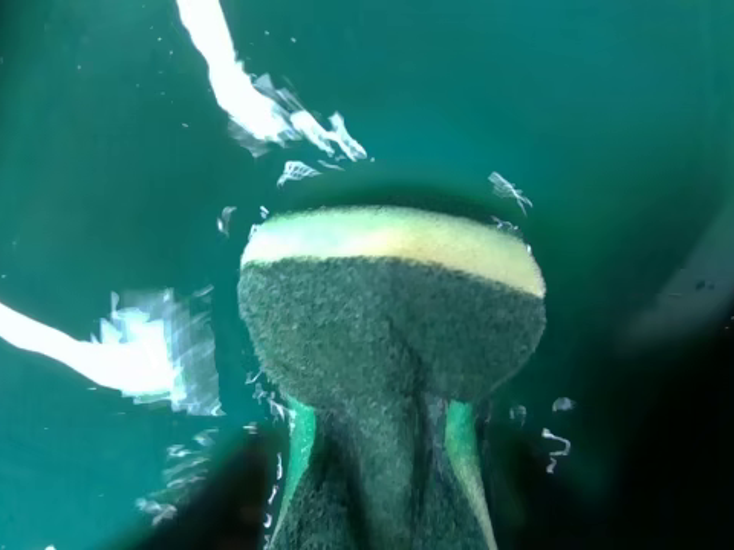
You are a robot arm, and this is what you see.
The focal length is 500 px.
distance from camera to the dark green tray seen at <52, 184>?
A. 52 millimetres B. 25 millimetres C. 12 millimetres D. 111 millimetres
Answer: D
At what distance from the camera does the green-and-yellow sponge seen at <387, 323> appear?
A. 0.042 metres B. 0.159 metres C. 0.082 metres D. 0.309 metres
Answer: C
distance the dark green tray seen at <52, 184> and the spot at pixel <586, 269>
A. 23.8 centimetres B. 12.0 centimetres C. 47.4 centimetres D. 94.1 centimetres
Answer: B
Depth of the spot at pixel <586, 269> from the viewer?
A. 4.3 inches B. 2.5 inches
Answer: A
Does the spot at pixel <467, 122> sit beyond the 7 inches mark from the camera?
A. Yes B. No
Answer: B
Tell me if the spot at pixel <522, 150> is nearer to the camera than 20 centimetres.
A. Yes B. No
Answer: A
